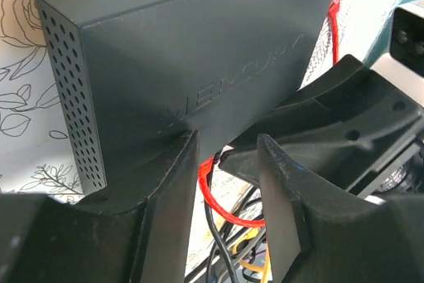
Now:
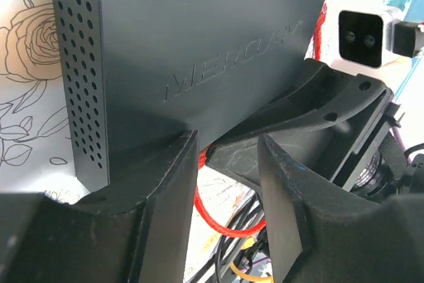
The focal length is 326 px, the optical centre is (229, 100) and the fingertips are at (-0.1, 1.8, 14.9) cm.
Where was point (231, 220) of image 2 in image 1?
[236, 208]
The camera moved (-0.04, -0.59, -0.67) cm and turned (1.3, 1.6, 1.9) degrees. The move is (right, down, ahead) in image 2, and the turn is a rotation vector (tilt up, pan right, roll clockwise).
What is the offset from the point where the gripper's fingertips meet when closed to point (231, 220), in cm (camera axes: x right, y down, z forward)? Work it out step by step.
Match in image 1: (236, 208)
Lens distortion: small
Corrected for the turn = (236, 208) rotated by (-1.3, -1.6, -1.9) degrees = (231, 216)
Disparity in y = 216 - 220 = -4 px, too small to triangulate
Depth ≈ 38.0 cm
Right of the camera = (x - centre x) * depth / focal length = (231 - 229) * 38.0 / 326 = 0.2 cm
Down from the camera = (y - centre y) * depth / focal length = (220 - 100) * 38.0 / 326 = 14.0 cm
Offset = (right, down, depth) - fingertips = (0.2, 14.0, 38.0) - (-0.1, 1.8, 14.9) = (0.3, 12.2, 23.1) cm
Between the fingers? no
